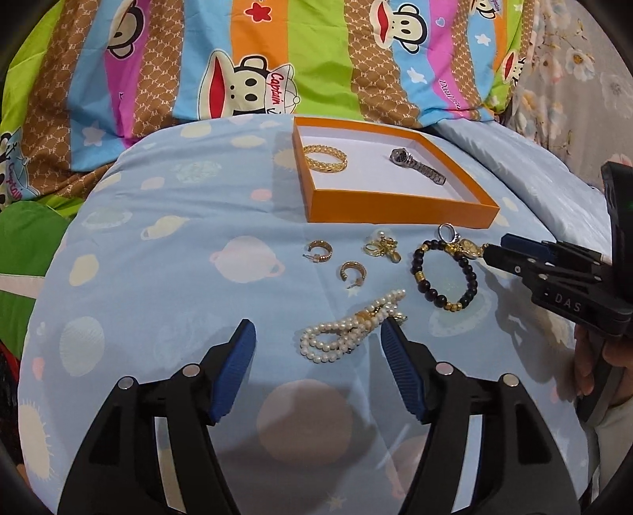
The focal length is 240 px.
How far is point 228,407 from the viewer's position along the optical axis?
0.07 metres

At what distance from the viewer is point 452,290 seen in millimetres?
162

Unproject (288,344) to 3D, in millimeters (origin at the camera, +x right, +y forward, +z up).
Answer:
(-15, 126, -47)

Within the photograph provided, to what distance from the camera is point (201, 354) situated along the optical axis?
11.4cm

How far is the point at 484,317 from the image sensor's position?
14.8 cm

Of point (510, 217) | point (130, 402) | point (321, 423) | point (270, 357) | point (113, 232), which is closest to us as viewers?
point (130, 402)

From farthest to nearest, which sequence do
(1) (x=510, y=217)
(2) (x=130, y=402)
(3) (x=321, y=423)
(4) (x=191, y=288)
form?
(1) (x=510, y=217) → (4) (x=191, y=288) → (3) (x=321, y=423) → (2) (x=130, y=402)

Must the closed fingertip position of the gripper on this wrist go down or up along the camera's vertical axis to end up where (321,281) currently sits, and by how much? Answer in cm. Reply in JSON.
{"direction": "up", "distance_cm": 1.9}

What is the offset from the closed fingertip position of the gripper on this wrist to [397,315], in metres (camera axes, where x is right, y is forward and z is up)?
(0.049, 0.008, 0.000)

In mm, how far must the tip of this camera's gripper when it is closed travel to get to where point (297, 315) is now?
13

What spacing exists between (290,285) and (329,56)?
21.14 inches

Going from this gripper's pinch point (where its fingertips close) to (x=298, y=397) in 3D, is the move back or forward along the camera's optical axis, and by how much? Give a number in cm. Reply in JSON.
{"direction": "back", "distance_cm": 2.3}

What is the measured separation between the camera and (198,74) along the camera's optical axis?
352mm

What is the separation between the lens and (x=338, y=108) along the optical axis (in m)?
0.47

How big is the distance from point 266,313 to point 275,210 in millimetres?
96

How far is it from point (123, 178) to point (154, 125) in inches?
10.00

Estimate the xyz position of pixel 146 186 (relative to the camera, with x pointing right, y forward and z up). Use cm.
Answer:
(-18.4, 20.9, 7.7)

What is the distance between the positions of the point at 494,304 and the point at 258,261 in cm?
18.8

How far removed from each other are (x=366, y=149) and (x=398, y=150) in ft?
0.15

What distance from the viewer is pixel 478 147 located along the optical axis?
0.39 metres

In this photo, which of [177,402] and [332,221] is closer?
[177,402]

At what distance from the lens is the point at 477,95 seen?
1.821 ft

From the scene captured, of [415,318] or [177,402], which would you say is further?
[415,318]

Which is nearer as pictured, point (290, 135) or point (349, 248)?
point (349, 248)

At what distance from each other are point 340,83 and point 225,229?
0.48m

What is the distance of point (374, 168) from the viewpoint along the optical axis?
0.28 metres

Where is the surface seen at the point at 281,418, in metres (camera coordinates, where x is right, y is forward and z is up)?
(-0.017, 0.099, -0.078)
